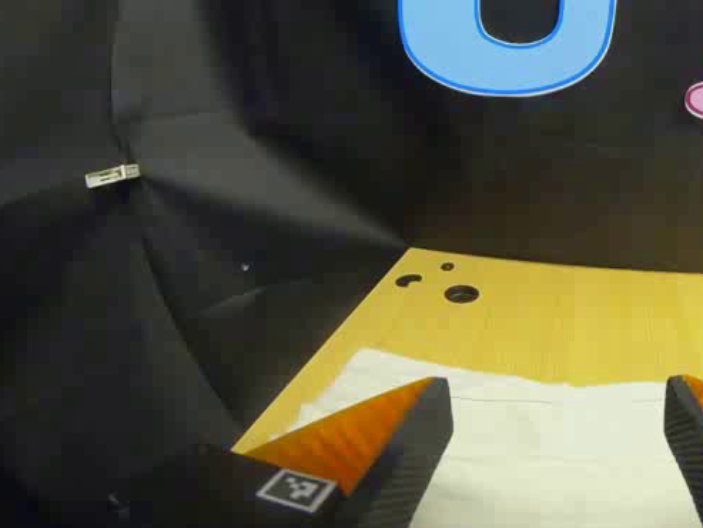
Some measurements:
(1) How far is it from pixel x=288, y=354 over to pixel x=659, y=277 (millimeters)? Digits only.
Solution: 696
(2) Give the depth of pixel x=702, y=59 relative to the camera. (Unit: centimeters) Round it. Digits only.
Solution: 39
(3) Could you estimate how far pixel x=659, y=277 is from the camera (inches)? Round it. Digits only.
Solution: 27
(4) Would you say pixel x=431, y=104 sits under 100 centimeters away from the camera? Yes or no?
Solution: Yes.
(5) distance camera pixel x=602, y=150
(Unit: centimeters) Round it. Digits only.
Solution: 55
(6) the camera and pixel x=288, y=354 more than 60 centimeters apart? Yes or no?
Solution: Yes.
